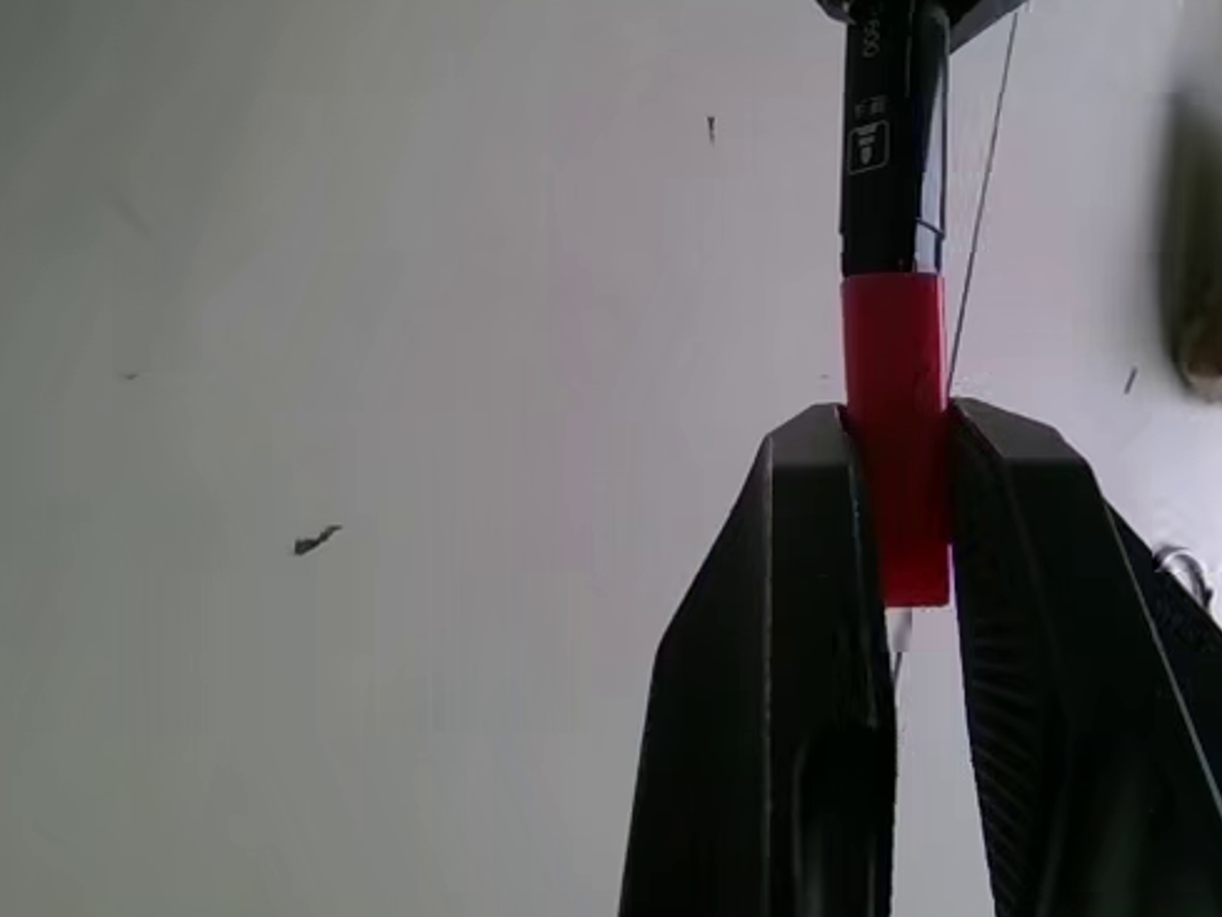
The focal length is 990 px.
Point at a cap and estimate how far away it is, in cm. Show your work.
Location: (895, 428)
Edge pixels: (892, 273), (900, 605)
Size in the image = sqrt((900 - 892)^2 + (605 - 273)^2) = 332 px
True size: about 3.2 cm
Depth = focal length * true size / size in the image = 990 * 3.2 / 332 = 9.5 cm
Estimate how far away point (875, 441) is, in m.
0.097
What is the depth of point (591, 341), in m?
0.180
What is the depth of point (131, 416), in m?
0.119
